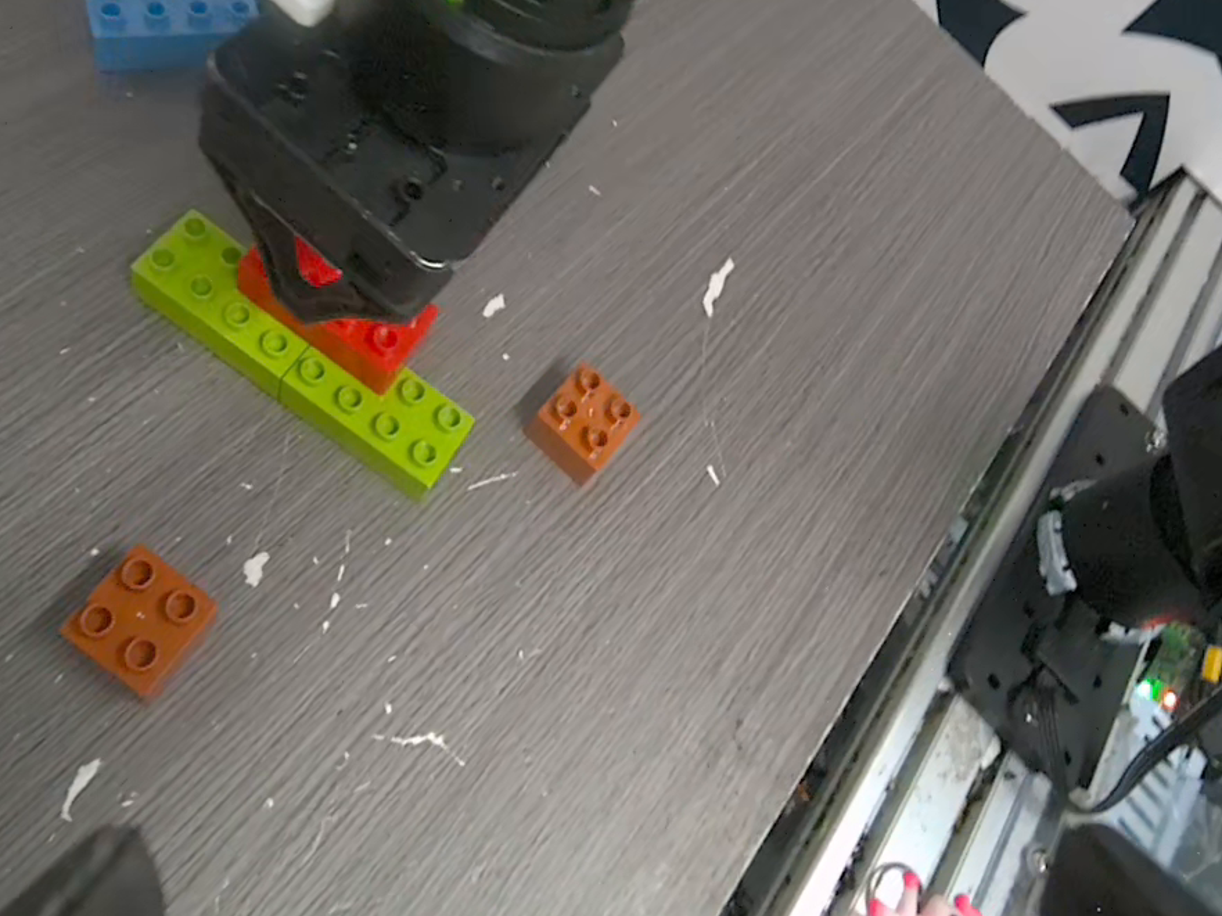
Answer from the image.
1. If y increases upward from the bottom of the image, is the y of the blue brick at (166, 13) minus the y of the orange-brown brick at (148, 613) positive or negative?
positive
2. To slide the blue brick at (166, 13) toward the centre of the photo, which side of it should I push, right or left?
left
